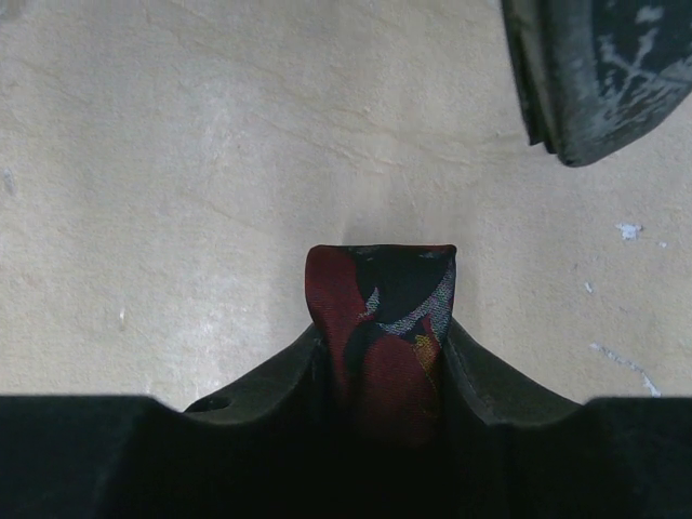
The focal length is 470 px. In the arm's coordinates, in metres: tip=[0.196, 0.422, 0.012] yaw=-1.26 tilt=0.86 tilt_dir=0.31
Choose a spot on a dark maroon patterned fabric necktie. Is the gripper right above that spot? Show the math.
Dark maroon patterned fabric necktie: at (380, 287)
Spot straight below the gripper: (385, 315)
Error right in the picture ~ -0.001 m
Error up in the picture ~ 0.012 m
Picture right, in the arm's axes = (cos(yaw), sin(yaw)) = (cos(-1.26), sin(-1.26)) = (0.306, -0.952)
Picture up, in the arm's axes = (-sin(yaw), cos(yaw)) = (0.952, 0.306)
Move = error right * picture right + error up * picture up = -0.001 * (0.306, -0.952) + 0.012 * (0.952, 0.306) = (0.011, 0.005) m
Goal = tip + move = (0.196, 0.422) + (0.011, 0.005) = (0.207, 0.427) m
Distance to move = sqrt(0.011**2 + 0.005**2) = 0.012 m
Lined up (within 0.02 m)? 0.012 < 0.02, so yes
